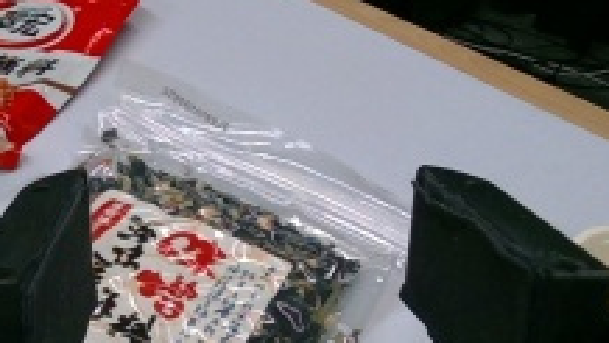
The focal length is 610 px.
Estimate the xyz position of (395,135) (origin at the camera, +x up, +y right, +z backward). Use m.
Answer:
(0.022, 0.054, -0.388)

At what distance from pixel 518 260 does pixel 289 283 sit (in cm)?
19.5

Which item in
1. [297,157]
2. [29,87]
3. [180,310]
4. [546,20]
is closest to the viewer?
[180,310]

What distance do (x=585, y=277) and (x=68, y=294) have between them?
0.208 feet

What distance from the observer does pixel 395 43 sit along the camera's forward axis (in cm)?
48.5

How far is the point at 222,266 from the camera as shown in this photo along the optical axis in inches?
10.36

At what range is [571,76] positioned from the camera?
6.409 ft

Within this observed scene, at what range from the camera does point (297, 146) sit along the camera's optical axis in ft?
1.091

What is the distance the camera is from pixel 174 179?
305mm

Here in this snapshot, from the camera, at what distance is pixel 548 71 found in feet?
6.431

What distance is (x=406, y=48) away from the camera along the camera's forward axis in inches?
18.97

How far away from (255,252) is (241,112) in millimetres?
132

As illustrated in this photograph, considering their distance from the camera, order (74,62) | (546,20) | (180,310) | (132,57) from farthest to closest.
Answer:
1. (546,20)
2. (132,57)
3. (74,62)
4. (180,310)

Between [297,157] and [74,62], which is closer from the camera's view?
[297,157]

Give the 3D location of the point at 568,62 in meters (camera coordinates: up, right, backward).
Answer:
(0.335, 0.794, -2.021)

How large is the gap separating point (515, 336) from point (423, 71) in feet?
1.298

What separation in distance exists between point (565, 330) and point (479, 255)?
0.043 ft

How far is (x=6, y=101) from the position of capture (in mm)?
336

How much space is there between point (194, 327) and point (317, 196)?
0.336 ft

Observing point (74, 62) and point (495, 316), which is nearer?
point (495, 316)

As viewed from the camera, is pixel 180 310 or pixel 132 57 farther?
pixel 132 57

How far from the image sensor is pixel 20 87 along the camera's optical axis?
0.351m

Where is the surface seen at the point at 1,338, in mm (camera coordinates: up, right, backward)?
(-19, -34, -64)
